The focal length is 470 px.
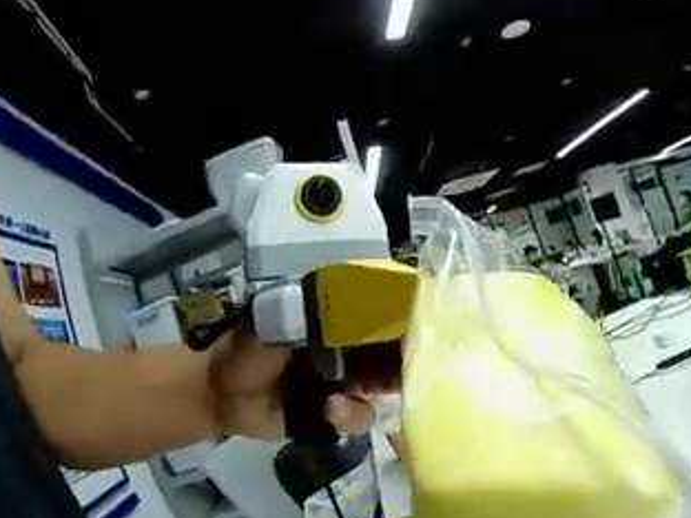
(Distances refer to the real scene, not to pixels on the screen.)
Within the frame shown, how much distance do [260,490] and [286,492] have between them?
0.12 m

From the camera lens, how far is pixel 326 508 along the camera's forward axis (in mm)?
1088

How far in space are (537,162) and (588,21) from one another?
8.471 feet

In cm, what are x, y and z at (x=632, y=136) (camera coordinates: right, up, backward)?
(339.1, 163.5, -483.1)

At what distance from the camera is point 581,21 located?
9.698ft

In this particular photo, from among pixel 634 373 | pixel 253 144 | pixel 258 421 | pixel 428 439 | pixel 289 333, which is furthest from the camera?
pixel 253 144

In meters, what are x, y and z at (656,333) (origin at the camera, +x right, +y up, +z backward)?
(0.824, -0.191, -1.038)

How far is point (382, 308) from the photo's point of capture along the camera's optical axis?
14.3 cm

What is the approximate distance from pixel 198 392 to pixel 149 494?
229.6cm

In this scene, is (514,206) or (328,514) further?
(514,206)

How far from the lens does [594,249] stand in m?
5.05

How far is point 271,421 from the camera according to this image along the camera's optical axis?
0.27m

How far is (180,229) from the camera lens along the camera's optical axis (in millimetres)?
2207

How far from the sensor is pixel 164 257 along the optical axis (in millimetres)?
2562

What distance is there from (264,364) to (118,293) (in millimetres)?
2719

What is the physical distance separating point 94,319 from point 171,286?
100.1 cm

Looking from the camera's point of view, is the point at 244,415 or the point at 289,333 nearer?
the point at 289,333

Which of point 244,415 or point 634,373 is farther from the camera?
point 634,373

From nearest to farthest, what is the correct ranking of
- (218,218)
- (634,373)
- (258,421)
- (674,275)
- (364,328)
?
1. (364,328)
2. (258,421)
3. (634,373)
4. (218,218)
5. (674,275)

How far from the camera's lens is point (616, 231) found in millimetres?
4916

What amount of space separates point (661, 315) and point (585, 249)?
4360 mm

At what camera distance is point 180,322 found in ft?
7.50

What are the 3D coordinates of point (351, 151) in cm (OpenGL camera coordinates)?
(1.0, 53.0, -229.5)
